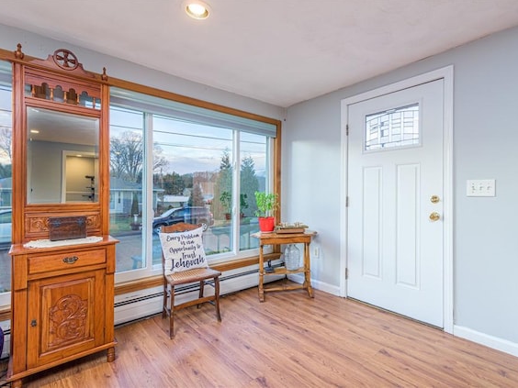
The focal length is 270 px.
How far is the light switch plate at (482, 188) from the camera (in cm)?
202.1
